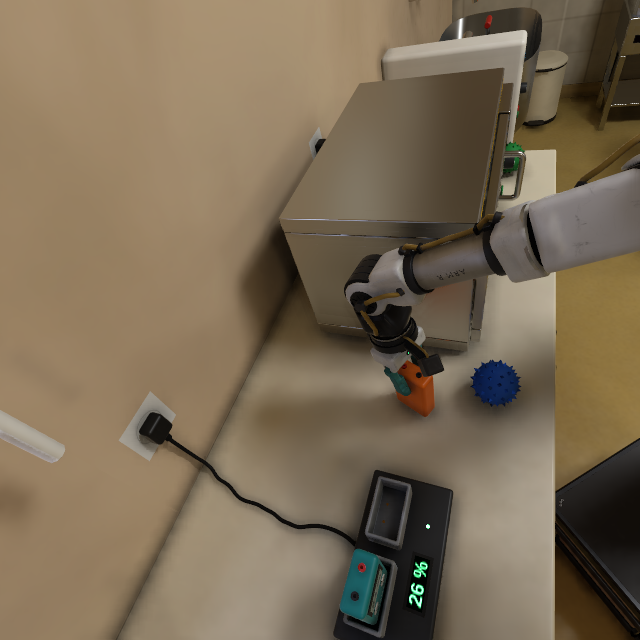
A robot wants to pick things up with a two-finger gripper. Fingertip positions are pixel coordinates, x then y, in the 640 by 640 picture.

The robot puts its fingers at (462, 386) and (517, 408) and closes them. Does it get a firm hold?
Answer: No

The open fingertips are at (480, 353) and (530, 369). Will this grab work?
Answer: No

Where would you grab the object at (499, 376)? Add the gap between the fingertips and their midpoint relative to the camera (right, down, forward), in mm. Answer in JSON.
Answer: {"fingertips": [[466, 376], [526, 389]], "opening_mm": 89, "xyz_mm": [285, 102, 651]}

